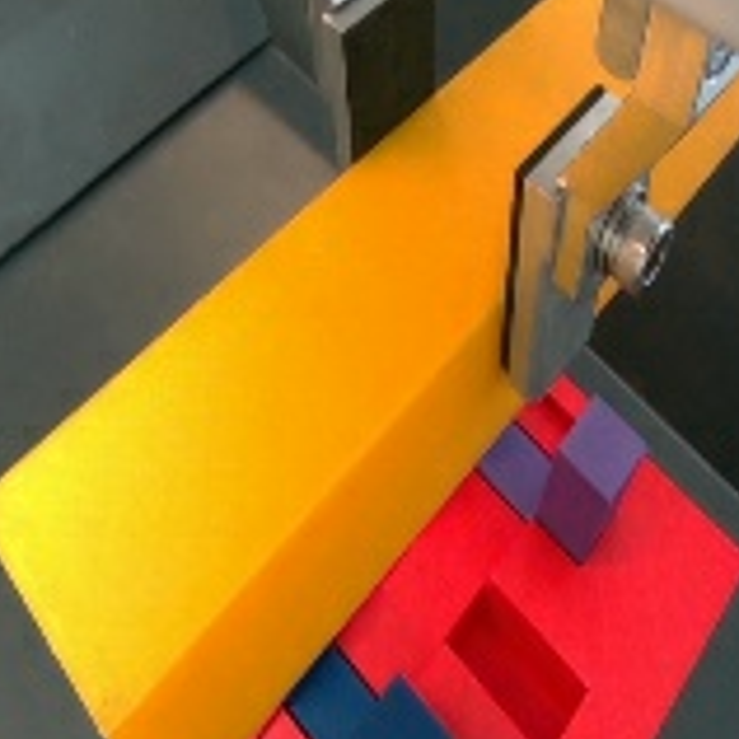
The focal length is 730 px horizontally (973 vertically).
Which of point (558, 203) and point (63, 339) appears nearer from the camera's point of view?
point (558, 203)

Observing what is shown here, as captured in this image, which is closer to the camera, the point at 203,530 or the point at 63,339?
the point at 203,530

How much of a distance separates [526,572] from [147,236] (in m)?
0.315

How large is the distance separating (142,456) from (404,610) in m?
0.253

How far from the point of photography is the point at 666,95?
11.2cm

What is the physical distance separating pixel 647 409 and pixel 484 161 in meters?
0.340

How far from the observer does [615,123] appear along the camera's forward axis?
0.117 meters

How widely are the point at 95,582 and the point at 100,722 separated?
17mm

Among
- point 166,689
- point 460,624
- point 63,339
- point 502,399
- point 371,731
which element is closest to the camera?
point 166,689

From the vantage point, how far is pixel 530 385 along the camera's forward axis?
5.52 inches

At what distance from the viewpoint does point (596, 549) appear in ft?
1.179

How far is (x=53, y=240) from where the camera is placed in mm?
515

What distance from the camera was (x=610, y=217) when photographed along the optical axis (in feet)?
0.380

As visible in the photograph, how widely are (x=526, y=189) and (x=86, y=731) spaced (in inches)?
13.89

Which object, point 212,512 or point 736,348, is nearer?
point 212,512

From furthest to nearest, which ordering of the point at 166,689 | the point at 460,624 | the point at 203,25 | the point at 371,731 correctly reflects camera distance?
the point at 203,25
the point at 460,624
the point at 371,731
the point at 166,689

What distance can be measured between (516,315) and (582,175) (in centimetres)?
2.6

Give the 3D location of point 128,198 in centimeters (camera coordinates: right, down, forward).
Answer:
(-16.8, -8.9, 53.0)

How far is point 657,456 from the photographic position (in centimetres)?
44.1

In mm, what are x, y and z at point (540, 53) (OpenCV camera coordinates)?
(40, -56, 173)

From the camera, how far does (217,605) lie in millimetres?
112

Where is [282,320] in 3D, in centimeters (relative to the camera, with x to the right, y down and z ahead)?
(-1.6, -0.7, 13.8)

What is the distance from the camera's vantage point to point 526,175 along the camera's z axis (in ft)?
0.394
